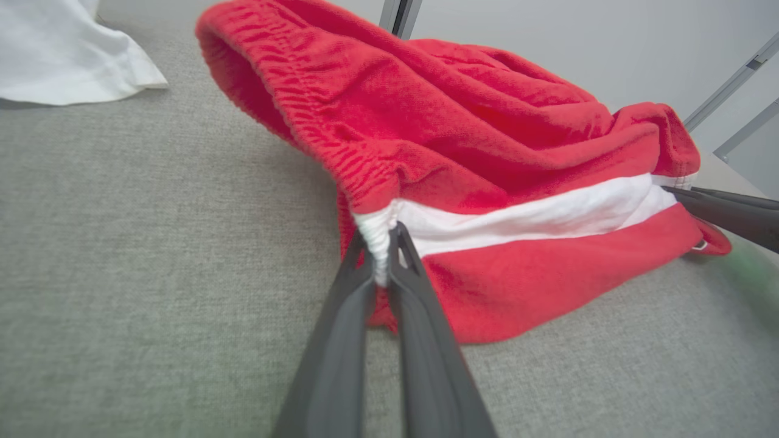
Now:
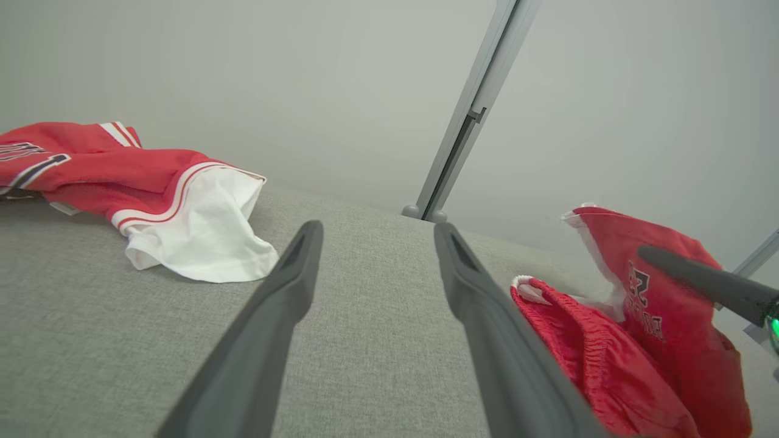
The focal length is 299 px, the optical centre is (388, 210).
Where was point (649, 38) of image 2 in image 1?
out of view
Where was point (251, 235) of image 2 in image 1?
[87, 18]
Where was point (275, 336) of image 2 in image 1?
on the gripper
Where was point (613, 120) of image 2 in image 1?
out of view
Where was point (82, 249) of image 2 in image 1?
out of view
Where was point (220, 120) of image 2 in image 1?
out of view
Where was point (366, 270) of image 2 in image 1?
hidden
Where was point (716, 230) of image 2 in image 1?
[694, 70]
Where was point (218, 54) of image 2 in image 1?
out of view
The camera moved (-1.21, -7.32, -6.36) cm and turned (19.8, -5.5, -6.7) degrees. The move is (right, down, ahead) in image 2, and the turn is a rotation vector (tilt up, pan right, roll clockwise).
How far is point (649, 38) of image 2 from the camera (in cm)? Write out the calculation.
Match in image 1: out of view, so can't triangulate
Estimated depth: about 56.2 cm
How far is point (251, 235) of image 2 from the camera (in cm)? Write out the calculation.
Match in image 1: (87, 18)
Lens distortion: too large to triangulate
Estimated depth: about 23.5 cm
